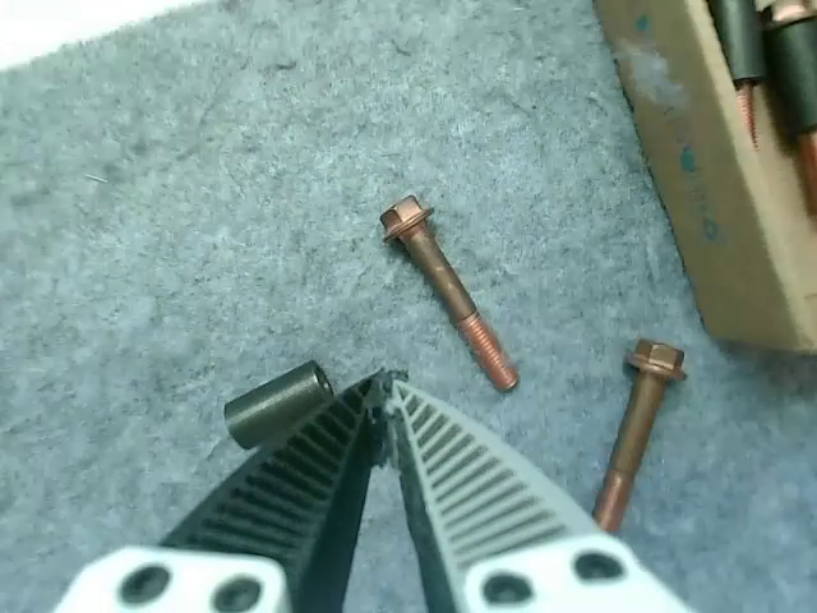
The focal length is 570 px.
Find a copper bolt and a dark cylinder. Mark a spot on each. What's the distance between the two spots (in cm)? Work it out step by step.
Copper bolt: at (404, 220), depth ≈ 19.3 cm
Dark cylinder: at (262, 415), depth ≈ 19.2 cm
Difference across the image ≈ 8.1 cm
Depth difference = 19.3 − 19.2 = 0.1 cm
Total distance = √(difference across the image² + depth difference²) = √(8.1² + 0.1²) = 8.1 cm
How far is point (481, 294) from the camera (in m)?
0.209
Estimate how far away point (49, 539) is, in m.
0.204
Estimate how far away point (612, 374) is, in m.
0.208
